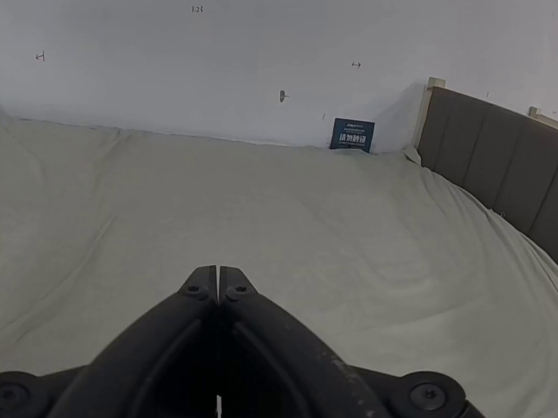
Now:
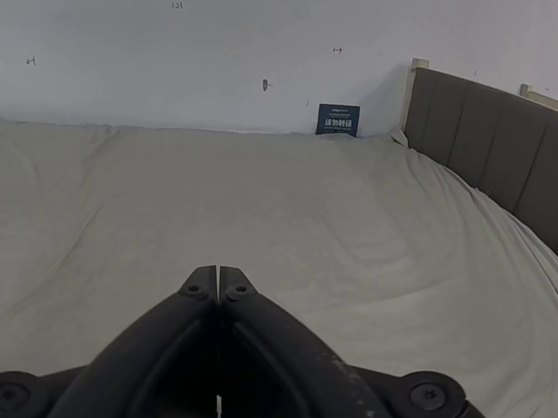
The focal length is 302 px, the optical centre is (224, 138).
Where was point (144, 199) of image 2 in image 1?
[161, 210]
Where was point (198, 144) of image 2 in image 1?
[213, 153]
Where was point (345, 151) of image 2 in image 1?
[362, 168]
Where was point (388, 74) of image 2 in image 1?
[404, 91]
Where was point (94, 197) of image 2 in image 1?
[107, 204]
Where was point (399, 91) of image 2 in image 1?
[414, 109]
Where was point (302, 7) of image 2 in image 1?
[323, 19]
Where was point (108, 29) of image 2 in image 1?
[123, 29]
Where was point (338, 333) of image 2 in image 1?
[372, 355]
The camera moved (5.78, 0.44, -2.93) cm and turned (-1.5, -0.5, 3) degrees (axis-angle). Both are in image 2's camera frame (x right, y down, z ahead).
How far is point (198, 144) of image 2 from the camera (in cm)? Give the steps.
Match in image 1: (213, 153)
Lens distortion: small
Corrected for the turn = (213, 153) rotated by (1.5, 0.5, -3) degrees = (216, 146)
Parallax in x = 216 − 198 = 18 px
Pixels from centre = 216 − 224 = -8 px
Depth = (focal length × move right − pixels from centre × move ahead) ÷ parallax = (302 × 5.78 − (-8) × (-2.93)) ÷ 18 = (1745.56 − 23.44) ÷ 18 = 1722.12 ÷ 18 = 95.7 cm
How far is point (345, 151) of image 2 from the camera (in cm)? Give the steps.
Match in image 1: (362, 168)
Lens distortion: too large to triangulate
Depth by eye ≈ 94.4 cm
